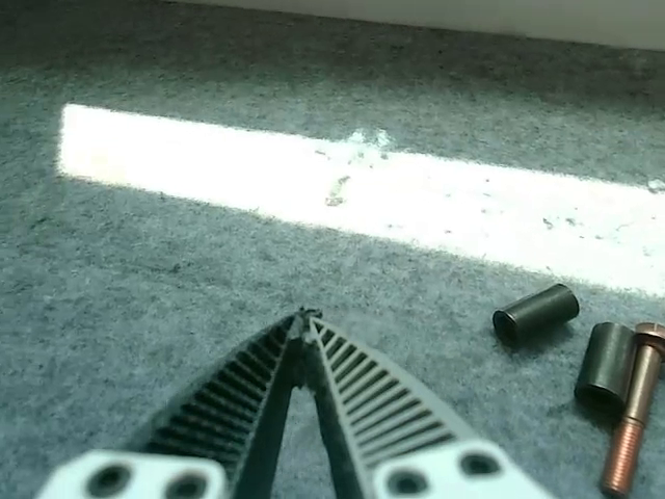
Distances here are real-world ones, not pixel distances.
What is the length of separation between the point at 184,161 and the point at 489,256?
7.57 inches

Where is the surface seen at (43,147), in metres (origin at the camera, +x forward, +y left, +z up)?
(0.307, 0.189, 0.067)

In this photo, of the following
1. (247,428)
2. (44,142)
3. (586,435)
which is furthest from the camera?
(44,142)

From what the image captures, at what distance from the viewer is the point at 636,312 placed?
22.4 cm

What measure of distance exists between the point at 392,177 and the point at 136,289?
15.7 centimetres

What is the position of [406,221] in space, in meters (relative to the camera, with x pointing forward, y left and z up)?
(0.262, -0.042, 0.015)

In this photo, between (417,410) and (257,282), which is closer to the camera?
(417,410)

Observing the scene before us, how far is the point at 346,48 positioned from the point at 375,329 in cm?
26.3

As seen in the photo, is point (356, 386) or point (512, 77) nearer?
point (356, 386)

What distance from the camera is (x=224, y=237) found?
0.838ft

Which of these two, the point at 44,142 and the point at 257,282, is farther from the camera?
the point at 44,142

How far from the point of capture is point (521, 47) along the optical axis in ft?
1.262

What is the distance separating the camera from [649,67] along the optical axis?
1.200 ft

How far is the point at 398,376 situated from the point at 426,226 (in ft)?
0.559

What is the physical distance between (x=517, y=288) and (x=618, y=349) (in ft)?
0.168

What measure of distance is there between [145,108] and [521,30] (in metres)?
0.309

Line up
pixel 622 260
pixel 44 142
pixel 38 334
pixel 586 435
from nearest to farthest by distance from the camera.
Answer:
pixel 586 435 → pixel 38 334 → pixel 622 260 → pixel 44 142

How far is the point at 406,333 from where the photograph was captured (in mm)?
217

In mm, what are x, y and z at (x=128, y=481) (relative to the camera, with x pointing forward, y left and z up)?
(70, 31, -35)

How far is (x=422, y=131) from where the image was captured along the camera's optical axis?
1.033 feet

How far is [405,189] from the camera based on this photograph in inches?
10.97

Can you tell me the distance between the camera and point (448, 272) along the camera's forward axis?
23.9 cm

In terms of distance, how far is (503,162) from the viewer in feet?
0.964
